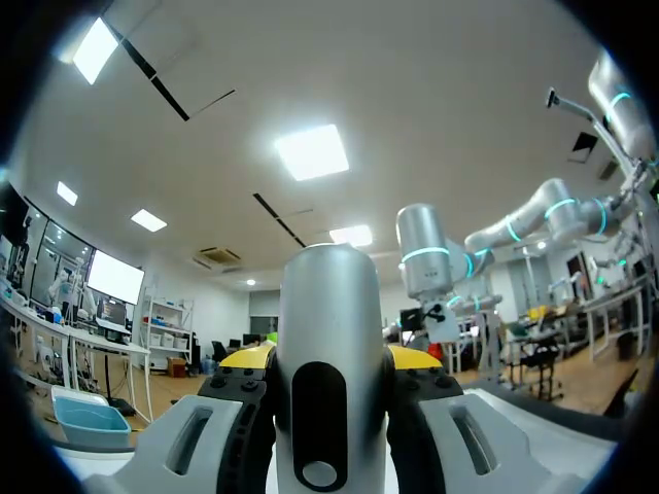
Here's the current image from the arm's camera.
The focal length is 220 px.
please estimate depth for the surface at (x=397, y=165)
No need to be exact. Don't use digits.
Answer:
two hundred twelve centimetres
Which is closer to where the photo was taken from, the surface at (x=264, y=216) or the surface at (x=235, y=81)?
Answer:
the surface at (x=235, y=81)
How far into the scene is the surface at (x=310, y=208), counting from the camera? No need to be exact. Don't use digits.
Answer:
two hundred eighty-one centimetres
